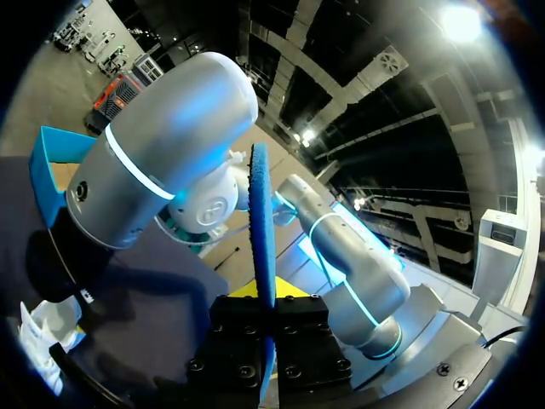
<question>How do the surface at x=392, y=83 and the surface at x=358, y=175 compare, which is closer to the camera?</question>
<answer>The surface at x=392, y=83.</answer>
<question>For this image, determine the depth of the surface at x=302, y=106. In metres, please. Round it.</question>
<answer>6.4 m.</answer>
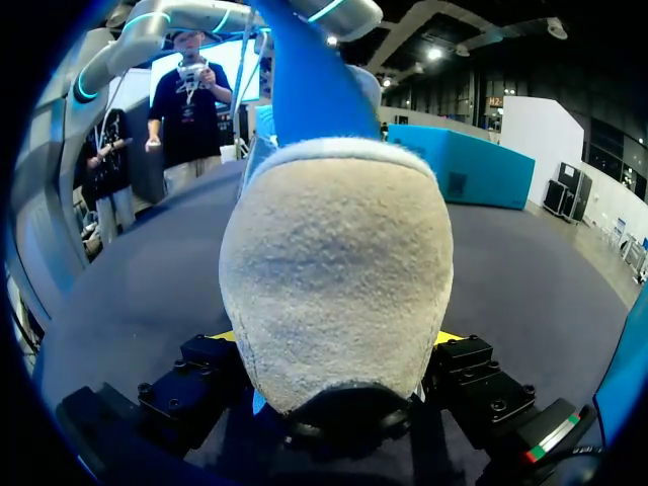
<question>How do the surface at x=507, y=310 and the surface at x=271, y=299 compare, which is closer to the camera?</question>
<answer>The surface at x=271, y=299.</answer>
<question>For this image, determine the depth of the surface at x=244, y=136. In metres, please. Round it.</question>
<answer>3.7 m.</answer>
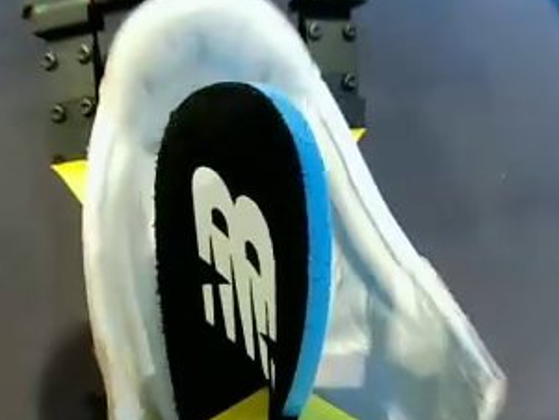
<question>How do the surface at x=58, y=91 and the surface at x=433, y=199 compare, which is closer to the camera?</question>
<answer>The surface at x=58, y=91.</answer>
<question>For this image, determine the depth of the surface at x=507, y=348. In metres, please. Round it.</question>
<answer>0.2 m.</answer>
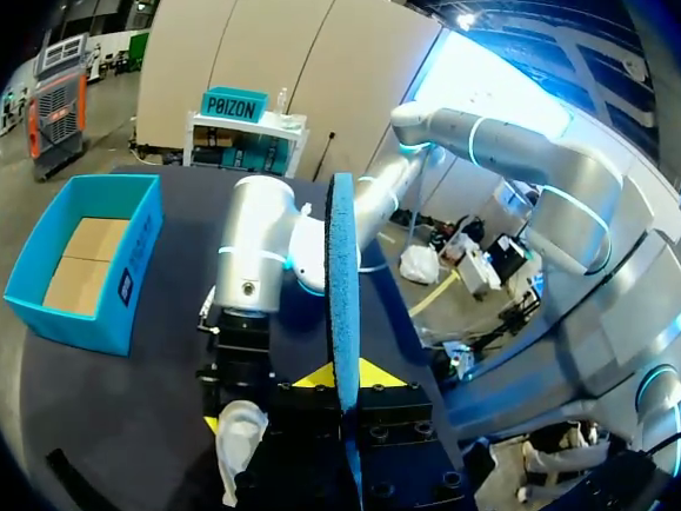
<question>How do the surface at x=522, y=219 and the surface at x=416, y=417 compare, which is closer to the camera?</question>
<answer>The surface at x=416, y=417.</answer>
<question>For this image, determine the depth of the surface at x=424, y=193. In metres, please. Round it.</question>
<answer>2.4 m.</answer>
